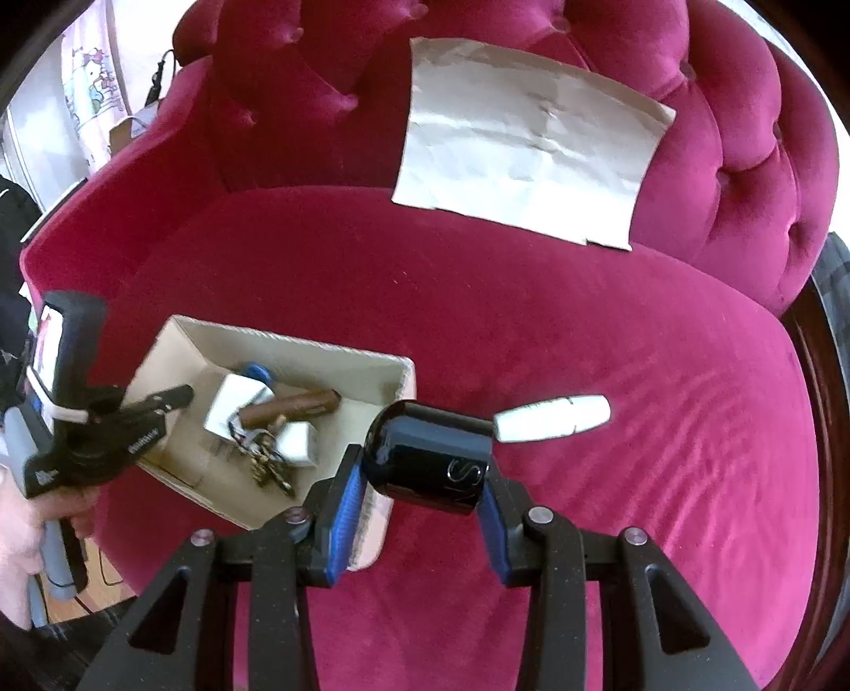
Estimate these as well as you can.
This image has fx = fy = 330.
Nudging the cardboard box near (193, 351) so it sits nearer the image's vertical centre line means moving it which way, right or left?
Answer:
Right.
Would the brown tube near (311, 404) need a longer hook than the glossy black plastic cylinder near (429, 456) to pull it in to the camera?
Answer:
Yes.
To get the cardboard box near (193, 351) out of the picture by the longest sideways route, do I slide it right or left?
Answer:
Right.
